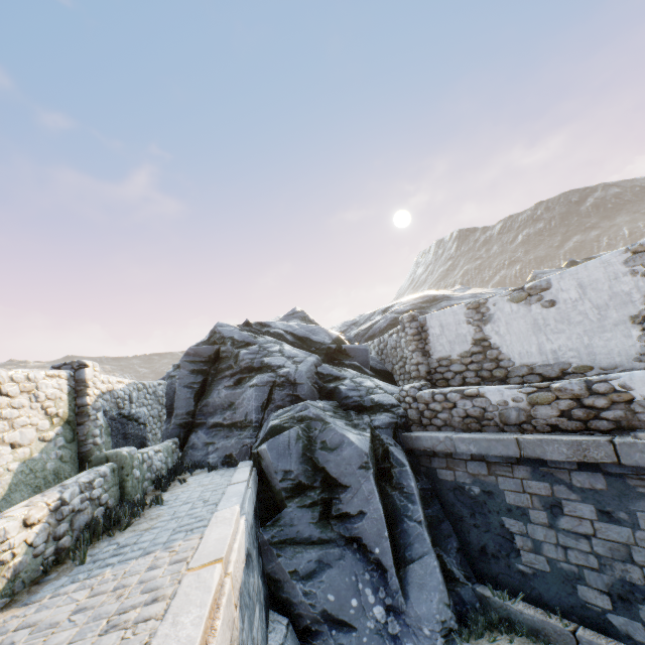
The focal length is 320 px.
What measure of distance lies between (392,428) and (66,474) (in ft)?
23.7

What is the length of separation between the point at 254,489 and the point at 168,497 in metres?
1.82

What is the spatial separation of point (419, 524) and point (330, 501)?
1.97m

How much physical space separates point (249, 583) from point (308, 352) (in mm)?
7388

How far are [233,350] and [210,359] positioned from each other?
1.04 meters

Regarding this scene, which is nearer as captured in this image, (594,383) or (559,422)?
(594,383)

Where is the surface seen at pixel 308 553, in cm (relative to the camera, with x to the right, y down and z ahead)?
(-27, 464, 648)

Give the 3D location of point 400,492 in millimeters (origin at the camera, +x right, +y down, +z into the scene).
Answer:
(1787, 3885, 7379)

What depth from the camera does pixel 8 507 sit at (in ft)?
15.9

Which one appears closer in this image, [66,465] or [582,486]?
[582,486]

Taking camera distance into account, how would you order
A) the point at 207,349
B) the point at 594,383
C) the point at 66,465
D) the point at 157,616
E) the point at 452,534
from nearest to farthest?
1. the point at 157,616
2. the point at 594,383
3. the point at 66,465
4. the point at 452,534
5. the point at 207,349

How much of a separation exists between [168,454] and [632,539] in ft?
33.6

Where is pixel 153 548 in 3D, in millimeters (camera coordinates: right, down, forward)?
(-2263, 3034, 4324)

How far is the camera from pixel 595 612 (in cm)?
512

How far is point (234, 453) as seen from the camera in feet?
28.5

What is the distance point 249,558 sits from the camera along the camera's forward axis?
5074 millimetres

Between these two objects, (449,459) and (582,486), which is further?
(449,459)

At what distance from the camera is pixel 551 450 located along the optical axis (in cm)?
565

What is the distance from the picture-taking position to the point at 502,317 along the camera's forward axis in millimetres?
7488

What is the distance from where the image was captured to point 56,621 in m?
3.08

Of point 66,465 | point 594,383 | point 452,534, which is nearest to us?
point 594,383

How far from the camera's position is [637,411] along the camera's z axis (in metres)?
5.00

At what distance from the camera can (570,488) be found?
5.55 metres
